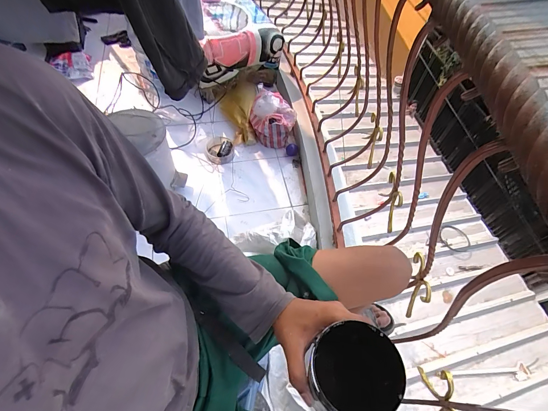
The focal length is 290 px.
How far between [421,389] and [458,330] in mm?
543

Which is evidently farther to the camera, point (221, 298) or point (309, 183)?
point (309, 183)

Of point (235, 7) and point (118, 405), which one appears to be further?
point (235, 7)

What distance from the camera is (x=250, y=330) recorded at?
16.85 inches

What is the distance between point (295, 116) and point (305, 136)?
0.112 m

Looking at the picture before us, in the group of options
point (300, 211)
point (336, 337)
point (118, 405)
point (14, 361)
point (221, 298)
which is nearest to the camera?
point (14, 361)

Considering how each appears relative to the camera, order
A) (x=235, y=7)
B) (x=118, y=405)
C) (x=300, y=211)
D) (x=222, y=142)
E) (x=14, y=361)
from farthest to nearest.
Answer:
1. (x=235, y=7)
2. (x=222, y=142)
3. (x=300, y=211)
4. (x=118, y=405)
5. (x=14, y=361)

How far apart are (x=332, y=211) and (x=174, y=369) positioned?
2.930 feet

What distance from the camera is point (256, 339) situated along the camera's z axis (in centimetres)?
43.2

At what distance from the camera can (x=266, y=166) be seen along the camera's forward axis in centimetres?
148.7

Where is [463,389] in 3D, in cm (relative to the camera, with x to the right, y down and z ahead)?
(125.8, 122.2, 194.3)

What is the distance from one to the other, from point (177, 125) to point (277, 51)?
0.667m

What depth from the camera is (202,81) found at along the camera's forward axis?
4.919 ft

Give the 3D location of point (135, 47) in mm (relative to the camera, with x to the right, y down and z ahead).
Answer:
(-671, -762, 1412)

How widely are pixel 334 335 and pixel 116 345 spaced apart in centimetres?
26.2

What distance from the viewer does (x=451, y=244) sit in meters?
2.540

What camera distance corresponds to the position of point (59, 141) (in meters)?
0.218

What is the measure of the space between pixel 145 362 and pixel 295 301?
0.634 ft

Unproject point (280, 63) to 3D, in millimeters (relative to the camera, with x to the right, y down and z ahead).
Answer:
(37, -817, 1681)

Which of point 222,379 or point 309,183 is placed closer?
point 222,379

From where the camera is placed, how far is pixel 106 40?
1.903m

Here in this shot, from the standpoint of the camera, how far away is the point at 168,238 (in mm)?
435

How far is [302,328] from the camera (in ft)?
1.165
